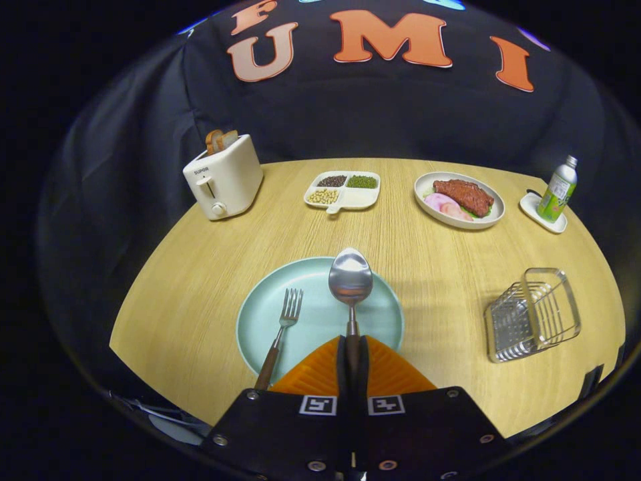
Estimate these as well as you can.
* **the point at column 511, row 240 → the point at column 520, row 166 length (millimetres):** 539
* **the point at column 293, row 298 depth estimate (millimetres):** 281
* **camera depth of the point at column 520, row 166 (millimetres):** 500
